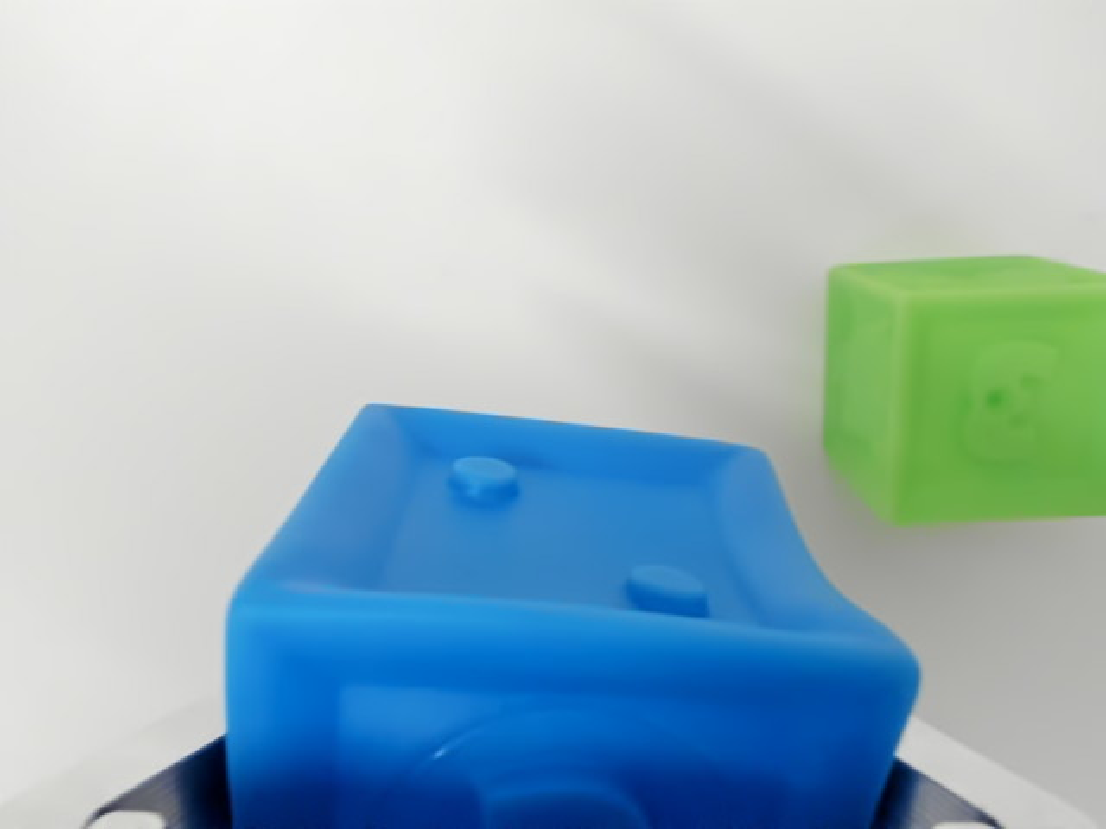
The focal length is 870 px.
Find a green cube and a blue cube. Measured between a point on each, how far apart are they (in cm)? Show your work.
Green cube: pixel (965, 363), depth ≈ 19.6 cm
Blue cube: pixel (508, 622), depth ≈ 6.9 cm
Offset in the image plane ≈ 9.8 cm
Depth offset = 19.6 − 6.9 = 12.7 cm
Distance = √(offset in the image plane² + depth offset²) = √(9.8² + 12.7²) = 16.0 cm
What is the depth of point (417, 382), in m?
0.247
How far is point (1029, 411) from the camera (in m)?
0.199
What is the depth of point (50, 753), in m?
0.279
